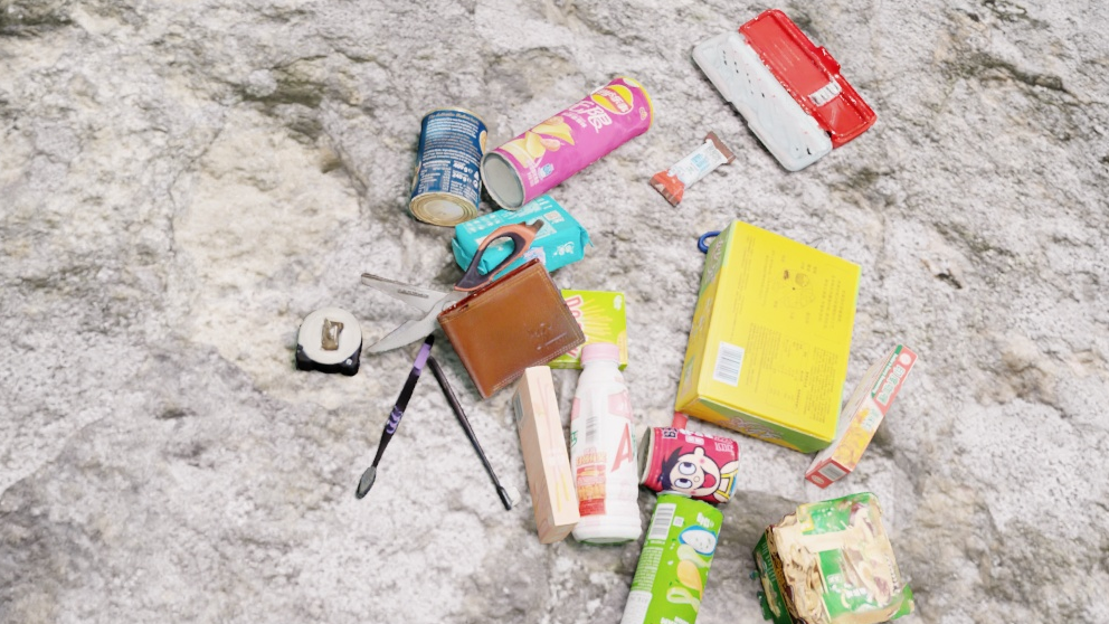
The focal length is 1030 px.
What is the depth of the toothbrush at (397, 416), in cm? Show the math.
Opposite edges: (433, 334), (358, 499)
Actual size parallel to the image plane ≈ 18.4 cm
Size in the image = sqrt((433 - 358)^2 + (499 - 334)^2) = 181 px
Distance = focal length * actual size / size in the image = 1030 * 18.4 / 181 = 104.7 cm
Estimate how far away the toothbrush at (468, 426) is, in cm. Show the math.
Opposite edges: (430, 357), (512, 509)
Actual size parallel to the image plane ≈ 17.6 cm
Size in the image = sqrt((512 - 430)^2 + (509 - 357)^2) = 173 px
Distance = focal length * actual size / size in the image = 1030 * 17.6 / 173 = 104.8 cm
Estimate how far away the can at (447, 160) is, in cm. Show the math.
Opposite edges: (456, 108), (440, 226)
Actual size parallel to the image plane ≈ 13.0 cm
Size in the image = sqrt((456 - 440)^2 + (226 - 108)^2) = 119 px
Distance = focal length * actual size / size in the image = 1030 * 13.0 / 119 = 112.5 cm
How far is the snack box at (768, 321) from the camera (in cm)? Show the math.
Opposite edges: (791, 239), (748, 436)
Actual size parallel to the image plane ≈ 21.4 cm
Size in the image = sqrt((791 - 748)^2 + (436 - 239)^2) = 202 px
Distance = focal length * actual size / size in the image = 1030 * 21.4 / 202 = 109.1 cm
